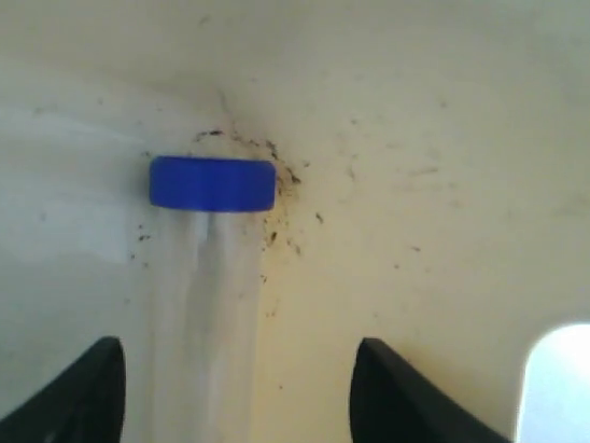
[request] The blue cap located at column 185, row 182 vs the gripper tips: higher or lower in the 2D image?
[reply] In the 2D image, the blue cap located at column 185, row 182 appears higher than the gripper tips.
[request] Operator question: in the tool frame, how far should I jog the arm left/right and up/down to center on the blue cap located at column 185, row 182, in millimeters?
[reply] The gripper should go 13 millimeters left and 42 millimeters up.
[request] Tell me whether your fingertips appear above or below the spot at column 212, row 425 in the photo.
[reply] The fingertips appear above the spot at column 212, row 425 in the photo.
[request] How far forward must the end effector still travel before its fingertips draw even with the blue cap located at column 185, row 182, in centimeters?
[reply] The blue cap located at column 185, row 182: 1.4 centimeters.
